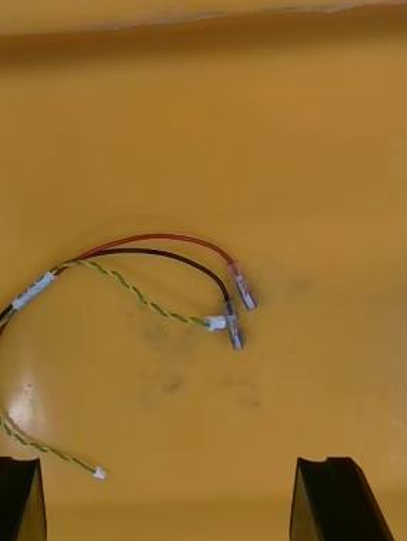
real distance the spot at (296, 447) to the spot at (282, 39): 18.8 centimeters
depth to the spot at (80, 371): 26.3 centimeters
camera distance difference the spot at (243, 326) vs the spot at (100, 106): 4.3 centimeters
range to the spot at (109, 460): 28.4 centimeters
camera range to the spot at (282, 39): 20.3 centimeters
